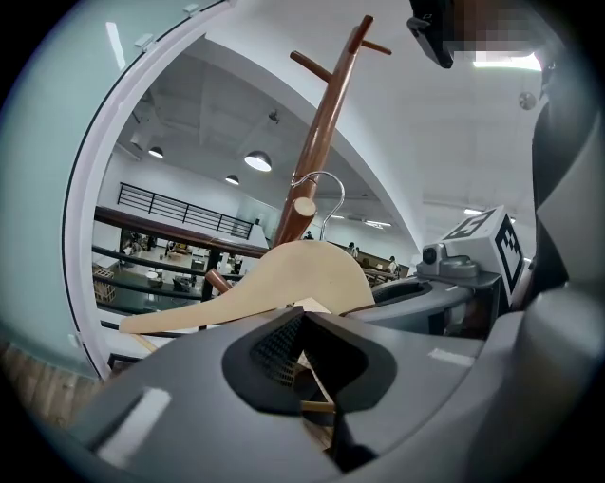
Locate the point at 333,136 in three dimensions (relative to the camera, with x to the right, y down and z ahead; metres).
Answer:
(0.305, -1.027, 1.188)

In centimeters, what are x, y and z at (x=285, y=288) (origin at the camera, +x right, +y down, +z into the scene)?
(-1.3, 3.6, 10.4)

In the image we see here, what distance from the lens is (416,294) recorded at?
9.7 centimetres

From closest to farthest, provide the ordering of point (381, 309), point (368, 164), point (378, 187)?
point (381, 309) → point (368, 164) → point (378, 187)

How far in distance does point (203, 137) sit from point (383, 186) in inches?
227.68

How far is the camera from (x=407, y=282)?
0.132 metres

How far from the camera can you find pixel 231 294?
104 millimetres

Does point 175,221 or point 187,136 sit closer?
point 187,136

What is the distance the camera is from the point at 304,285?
0.349ft

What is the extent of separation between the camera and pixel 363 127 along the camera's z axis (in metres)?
1.355

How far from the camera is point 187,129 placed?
11.346ft

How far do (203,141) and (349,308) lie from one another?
655.8 centimetres

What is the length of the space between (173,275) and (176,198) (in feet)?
11.347

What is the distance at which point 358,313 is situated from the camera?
0.092m

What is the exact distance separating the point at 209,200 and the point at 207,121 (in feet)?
11.036

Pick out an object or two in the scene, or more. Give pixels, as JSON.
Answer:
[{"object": "metal hook", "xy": [342, 188]}]

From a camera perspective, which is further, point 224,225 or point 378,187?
point 224,225

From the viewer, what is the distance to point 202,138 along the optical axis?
3803 millimetres
